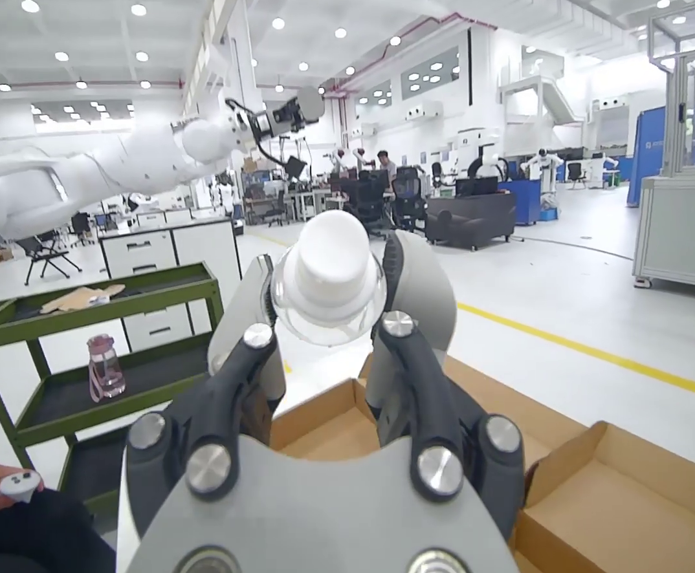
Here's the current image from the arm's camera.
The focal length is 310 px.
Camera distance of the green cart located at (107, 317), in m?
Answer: The green cart located at (107, 317) sits about 0.865m away.
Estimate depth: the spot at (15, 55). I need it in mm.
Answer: 4348mm or so.
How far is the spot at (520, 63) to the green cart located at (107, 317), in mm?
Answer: It comes to 7395mm.
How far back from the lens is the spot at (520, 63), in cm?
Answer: The spot at (520, 63) sits about 536.2cm away.
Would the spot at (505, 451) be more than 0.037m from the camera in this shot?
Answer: yes
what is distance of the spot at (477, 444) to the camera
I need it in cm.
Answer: The camera is 7.1cm from the spot at (477, 444).
